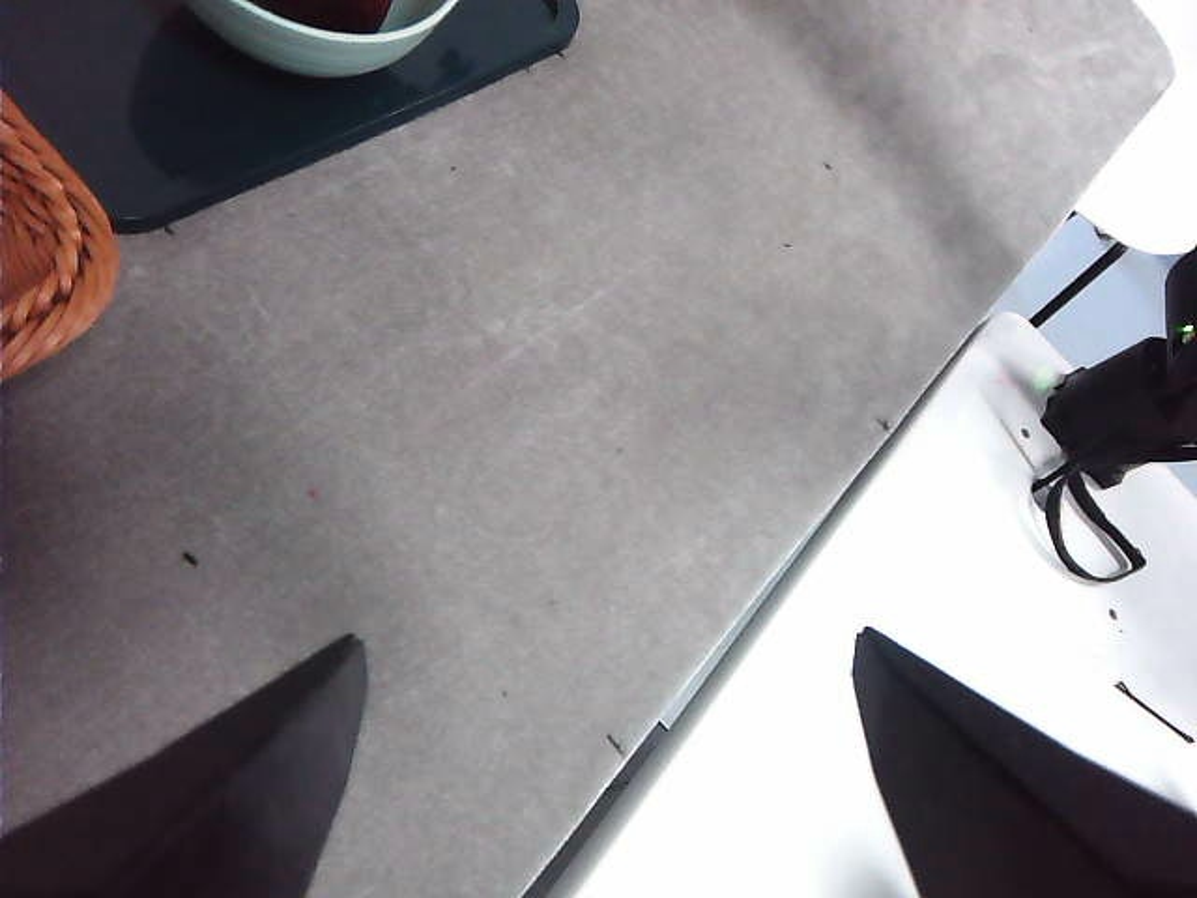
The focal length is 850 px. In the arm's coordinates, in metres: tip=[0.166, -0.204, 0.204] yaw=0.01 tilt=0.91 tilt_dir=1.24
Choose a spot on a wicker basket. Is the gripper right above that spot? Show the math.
Wicker basket: at (60, 257)
Going straight down, the gripper lands at: (396, 788)
Gap right in the picture ≈ -0.116 m
Gap up in the picture ≈ 0.121 m
Picture right, in the arm's axes = (cos(yaw), sin(yaw)) = (cos(0.01), sin(0.01)) = (1.000, 0.010)
Picture up, in the arm's axes = (-sin(yaw), cos(yaw)) = (-0.010, 1.000)
Move = gap right * picture right + gap up * picture up = -0.116 * (1.000, 0.010) + 0.121 * (-0.010, 1.000) = (-0.117, 0.120) m
New position = tip + move = (0.166, -0.204) + (-0.117, 0.120) = (0.049, -0.084) m
Distance to move = sqrt((-0.117)^2 + 0.120^2) = 0.168 m
Lined up (within 0.02 m)? 0.168 >= 0.02, so no
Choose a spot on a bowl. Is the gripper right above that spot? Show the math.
Bowl: at (288, 45)
Going straight down, the gripper lands at: (396, 788)
Gap right in the picture ≈ -0.076 m
Gap up in the picture ≈ 0.243 m
Picture right, in the arm's axes = (cos(yaw), sin(yaw)) = (cos(0.01), sin(0.01)) = (1.000, 0.010)
Picture up, in the arm's axes = (-sin(yaw), cos(yaw)) = (-0.010, 1.000)
Move = gap right * picture right + gap up * picture up = -0.076 * (1.000, 0.010) + 0.243 * (-0.010, 1.000) = (-0.078, 0.242) m
New position = tip + move = (0.166, -0.204) + (-0.078, 0.242) = (0.088, 0.038) m
Distance to move = sqrt((-0.078)^2 + 0.242^2) = 0.254 m
Lined up (within 0.02 m)? 0.254 >= 0.02, so no
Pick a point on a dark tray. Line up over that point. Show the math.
Dark tray: at (169, 120)
Going straight down, the gripper lands at: (396, 788)
Gap right in the picture ≈ -0.113 m
Gap up in the picture ≈ 0.226 m
Picture right, in the arm's axes = (cos(yaw), sin(yaw)) = (cos(0.01), sin(0.01)) = (1.000, 0.010)
Picture up, in the arm's axes = (-sin(yaw), cos(yaw)) = (-0.010, 1.000)
Move = gap right * picture right + gap up * picture up = -0.113 * (1.000, 0.010) + 0.226 * (-0.010, 1.000) = (-0.115, 0.225) m
New position = tip + move = (0.166, -0.204) + (-0.115, 0.225) = (0.051, 0.021) m
Distance to move = sqrt((-0.115)^2 + 0.225^2) = 0.253 m
Already lined up (within 0.02 m)? 0.253 >= 0.02, so no
